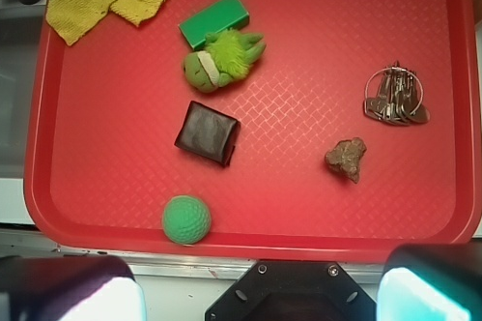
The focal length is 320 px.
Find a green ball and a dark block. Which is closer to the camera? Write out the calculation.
Green ball: at (185, 219), depth ≈ 23.8 cm
Dark block: at (208, 131), depth ≈ 26.3 cm
Compare the depths: 23.8 < 26.3
Closer to the camera: green ball
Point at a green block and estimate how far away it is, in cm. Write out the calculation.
Pixel: (213, 19)
Endpoints: (184, 36), (244, 6)
Span in the image = √((244 − 184)² + (36 − 6)²) = 67 px
True span ≈ 6.0 cm
Distance = focal length × true span / span in the image = 320 × 6.0 / 67 = 28.7 cm
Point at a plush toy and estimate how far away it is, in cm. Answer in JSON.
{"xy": [223, 58], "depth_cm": 27.1}
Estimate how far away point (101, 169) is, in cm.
28.7
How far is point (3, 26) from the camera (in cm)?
31.6
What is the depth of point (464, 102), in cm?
27.4
